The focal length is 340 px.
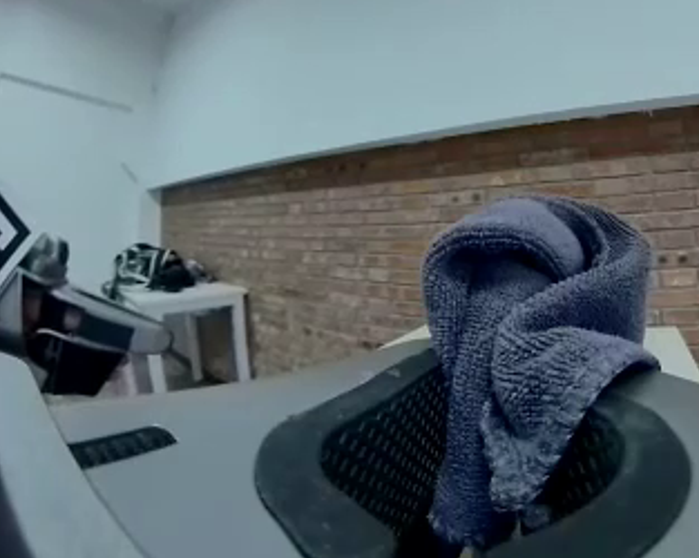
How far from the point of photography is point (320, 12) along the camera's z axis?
1.373 m

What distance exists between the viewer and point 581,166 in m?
0.816

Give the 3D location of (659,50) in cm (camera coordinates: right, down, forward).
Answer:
(78.6, -57.5, 48.8)

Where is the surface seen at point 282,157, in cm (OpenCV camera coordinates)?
(-33.6, -54.7, 158.8)

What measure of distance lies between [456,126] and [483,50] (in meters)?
0.276

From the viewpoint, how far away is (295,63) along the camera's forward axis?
1.504m

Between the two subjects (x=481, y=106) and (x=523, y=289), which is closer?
(x=523, y=289)

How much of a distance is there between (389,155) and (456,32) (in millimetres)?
559

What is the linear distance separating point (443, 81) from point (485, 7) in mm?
306

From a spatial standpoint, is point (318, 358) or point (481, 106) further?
point (318, 358)

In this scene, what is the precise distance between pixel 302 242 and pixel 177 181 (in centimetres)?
139.2

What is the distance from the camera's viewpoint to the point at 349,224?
1509 millimetres

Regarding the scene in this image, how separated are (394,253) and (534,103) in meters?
0.782

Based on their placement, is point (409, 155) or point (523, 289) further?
point (409, 155)

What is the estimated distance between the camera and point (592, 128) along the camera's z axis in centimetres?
76.8

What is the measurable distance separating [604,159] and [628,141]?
97mm

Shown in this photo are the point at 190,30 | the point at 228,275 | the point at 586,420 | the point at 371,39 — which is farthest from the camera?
the point at 190,30

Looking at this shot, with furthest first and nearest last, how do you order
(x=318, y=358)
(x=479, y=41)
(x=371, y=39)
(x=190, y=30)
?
(x=190, y=30), (x=318, y=358), (x=371, y=39), (x=479, y=41)

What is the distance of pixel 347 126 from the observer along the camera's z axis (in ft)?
4.219

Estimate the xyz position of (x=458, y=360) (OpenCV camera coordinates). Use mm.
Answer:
(28, 23, 92)

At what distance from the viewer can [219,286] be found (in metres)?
2.204

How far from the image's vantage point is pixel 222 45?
2.076m

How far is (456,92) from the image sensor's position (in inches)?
37.08
